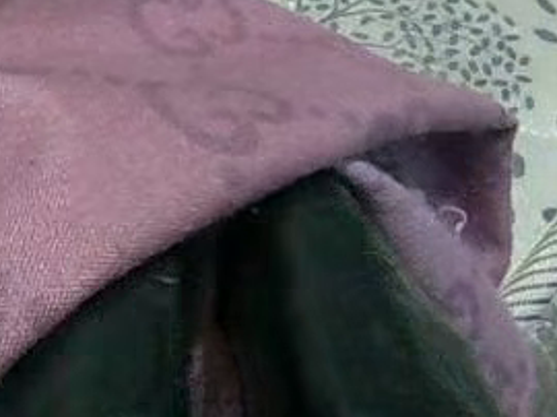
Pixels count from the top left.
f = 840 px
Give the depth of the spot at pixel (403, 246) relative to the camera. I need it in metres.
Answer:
0.088m
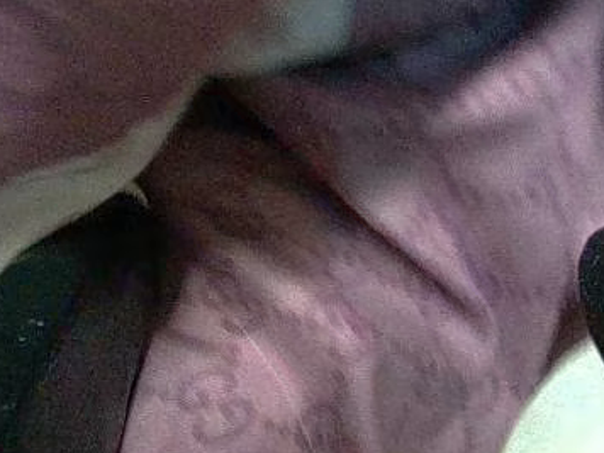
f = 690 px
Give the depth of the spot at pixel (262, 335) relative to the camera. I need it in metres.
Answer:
0.101m
